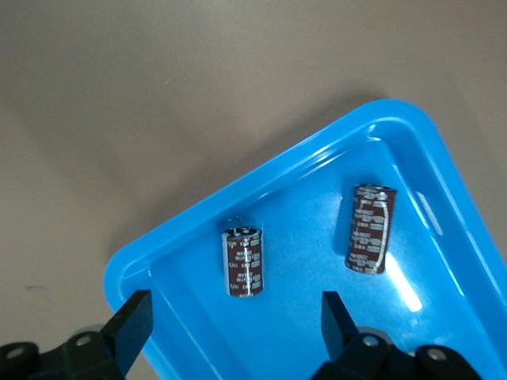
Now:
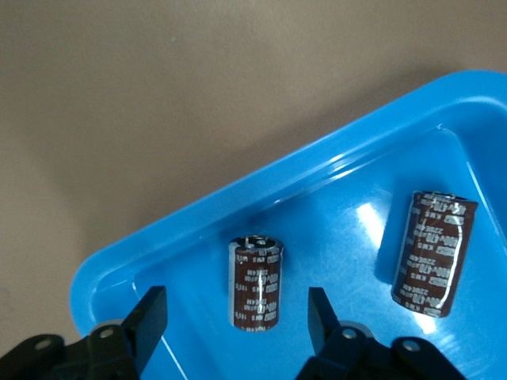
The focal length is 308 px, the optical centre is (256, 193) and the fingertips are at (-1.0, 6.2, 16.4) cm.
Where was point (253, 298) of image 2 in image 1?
[242, 272]
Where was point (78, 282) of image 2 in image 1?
[109, 272]
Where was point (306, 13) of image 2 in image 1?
[266, 57]
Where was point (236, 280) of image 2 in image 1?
[229, 260]
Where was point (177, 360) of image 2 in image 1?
[185, 324]
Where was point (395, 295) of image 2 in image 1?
[346, 262]
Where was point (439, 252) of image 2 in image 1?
[372, 227]
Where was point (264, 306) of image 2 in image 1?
[251, 278]
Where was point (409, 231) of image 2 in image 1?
[352, 214]
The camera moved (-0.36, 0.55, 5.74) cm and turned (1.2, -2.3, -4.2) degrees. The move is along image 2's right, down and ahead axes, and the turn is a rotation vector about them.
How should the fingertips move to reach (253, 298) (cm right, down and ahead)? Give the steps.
Same point in image 1: (242, 272)
Lens distortion: small
Without the rotation = (242, 272) rotated by (-1.2, 2.3, 4.2) degrees = (248, 278)
Disparity in y = 278 − 298 = -20 px
Pixels from centre = 278 − 193 = 85 px
Depth = (focal length × move down − pixels from centre × move ahead) / disparity = (308 × 0.55 − 85 × 5.74) / (-20) = (169.4 − 487.9) / (-20) = -318.5 / (-20) = 15.9 cm
Right of the camera = (x − centre x) × depth / focal length = (253 − 256) × 15.9 / 308 = -0.2 cm
Down from the camera = (y − centre y) × depth / focal length = (298 − 193) × 15.9 / 308 = 5.4 cm
From the fingertips = (right, down, depth) − fingertips = (-0.2, 5.4, 15.9) − (-1.0, 6.2, 16.4) = (0.8, -0.8, -0.5) cm
If I closed now, would that point be between the fingertips? yes
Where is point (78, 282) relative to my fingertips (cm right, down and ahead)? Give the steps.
Same point in image 1: (109, 272)
Lens distortion: small
Without the rotation = (109, 272) rotated by (-1.2, 2.3, 4.2) degrees = (118, 267)
Disparity in x = 118 − 78 = 40 px
Pixels from centre = 118 − 256 = -138 px
Depth = (focal length × move right − pixels from centre × move ahead) / disparity = (308 × (-0.36) − (-138) × 5.74) / 40 = (-110.88 − (-792.12)) / 40 = 681.24 / 40 = 17.0 cm
Right of the camera = (x − centre x) × depth / focal length = (78 − 256) × 17.0 / 308 = -9.8 cm
Down from the camera = (y − centre y) × depth / focal length = (282 − 193) × 17.0 / 308 = 4.9 cm
From the fingertips = (right, down, depth) − fingertips = (-9.8, 4.9, 17.0) − (-1.0, 6.2, 16.4) = (-8.8, -1.3, 0.6) cm
If I closed now, would that point be between the fingertips? no
